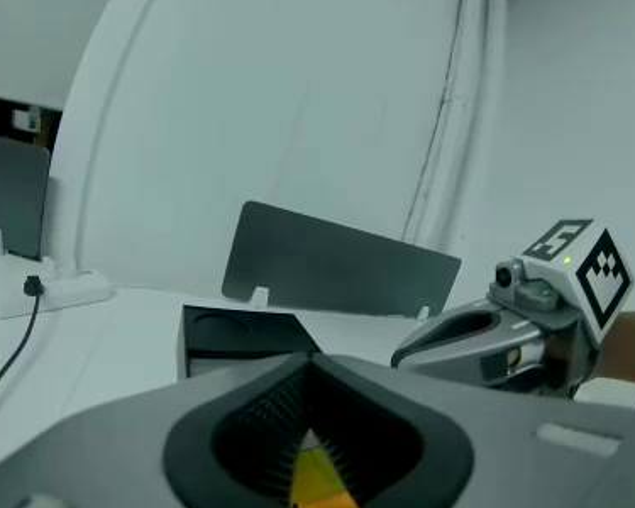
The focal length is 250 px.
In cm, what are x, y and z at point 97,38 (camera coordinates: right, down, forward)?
(-50.9, -48.6, 34.7)

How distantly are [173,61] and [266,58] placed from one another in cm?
24.1

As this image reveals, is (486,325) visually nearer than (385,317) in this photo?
Yes

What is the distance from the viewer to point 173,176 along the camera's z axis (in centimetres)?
55.3

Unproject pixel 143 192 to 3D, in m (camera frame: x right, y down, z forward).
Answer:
(-0.423, -0.143, 0.532)

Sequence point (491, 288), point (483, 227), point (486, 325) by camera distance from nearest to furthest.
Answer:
1. point (486, 325)
2. point (491, 288)
3. point (483, 227)

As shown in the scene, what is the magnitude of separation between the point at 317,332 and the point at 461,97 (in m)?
0.917

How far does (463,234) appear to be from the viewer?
35.62 inches

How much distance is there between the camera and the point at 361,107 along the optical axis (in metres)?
0.705

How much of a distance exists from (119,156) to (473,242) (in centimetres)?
116.7

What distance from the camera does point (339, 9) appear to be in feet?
1.901

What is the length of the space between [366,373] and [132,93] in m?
0.715

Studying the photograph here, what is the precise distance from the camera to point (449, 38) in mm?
768

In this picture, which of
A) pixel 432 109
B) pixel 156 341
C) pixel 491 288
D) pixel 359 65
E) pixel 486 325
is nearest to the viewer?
pixel 486 325

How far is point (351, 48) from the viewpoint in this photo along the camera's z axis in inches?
24.97

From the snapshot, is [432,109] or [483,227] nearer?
[432,109]

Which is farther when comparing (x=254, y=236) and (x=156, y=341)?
(x=254, y=236)

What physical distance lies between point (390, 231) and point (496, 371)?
2.486 ft

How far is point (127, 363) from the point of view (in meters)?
0.307

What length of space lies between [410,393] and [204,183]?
25.31 inches

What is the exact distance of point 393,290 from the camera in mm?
790

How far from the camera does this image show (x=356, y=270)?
2.307 ft

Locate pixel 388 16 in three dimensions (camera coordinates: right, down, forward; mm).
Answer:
(255, -805, 646)
